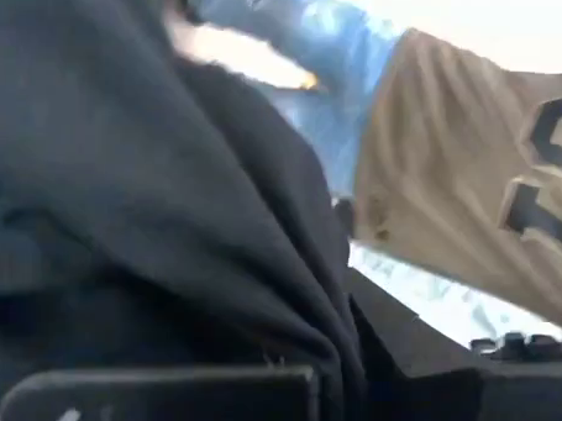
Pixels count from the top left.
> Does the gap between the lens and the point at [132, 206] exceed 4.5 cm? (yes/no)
yes
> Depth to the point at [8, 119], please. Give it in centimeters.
8.9 cm
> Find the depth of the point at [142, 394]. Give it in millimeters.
36 mm
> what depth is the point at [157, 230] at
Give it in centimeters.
8.2 cm
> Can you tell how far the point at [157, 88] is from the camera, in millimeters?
88 mm
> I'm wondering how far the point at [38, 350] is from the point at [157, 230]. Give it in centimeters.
3.8 cm
